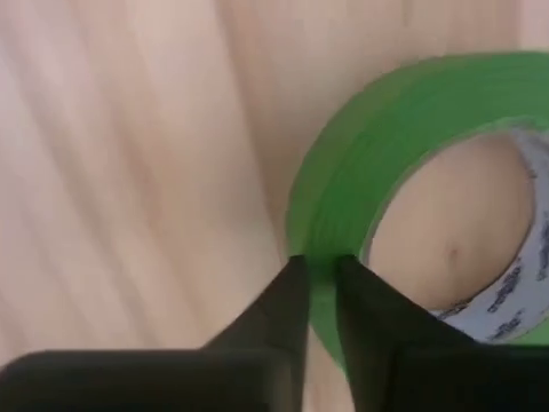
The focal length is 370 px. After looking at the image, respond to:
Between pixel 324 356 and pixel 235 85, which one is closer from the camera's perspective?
pixel 235 85

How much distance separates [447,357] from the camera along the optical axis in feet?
0.15

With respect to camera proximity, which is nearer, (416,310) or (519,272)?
(416,310)

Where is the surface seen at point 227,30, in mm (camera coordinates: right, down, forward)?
(-13, -49, 103)

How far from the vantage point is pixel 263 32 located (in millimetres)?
105

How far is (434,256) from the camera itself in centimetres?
13.8

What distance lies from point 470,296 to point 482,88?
0.08m

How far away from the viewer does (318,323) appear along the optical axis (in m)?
0.10

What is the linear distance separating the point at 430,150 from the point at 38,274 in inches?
4.92

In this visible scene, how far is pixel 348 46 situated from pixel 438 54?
0.096 ft

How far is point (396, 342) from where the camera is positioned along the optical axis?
5.9 centimetres

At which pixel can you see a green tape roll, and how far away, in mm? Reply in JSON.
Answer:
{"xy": [405, 115], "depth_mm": 91}

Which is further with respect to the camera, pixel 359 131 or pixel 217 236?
pixel 217 236

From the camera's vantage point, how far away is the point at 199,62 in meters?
0.10

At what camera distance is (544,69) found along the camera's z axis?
0.304 ft

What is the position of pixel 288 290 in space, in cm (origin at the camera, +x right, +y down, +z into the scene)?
(0.3, 1.8, 8.1)

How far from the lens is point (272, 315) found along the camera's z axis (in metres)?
0.07

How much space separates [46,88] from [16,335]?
0.08 metres
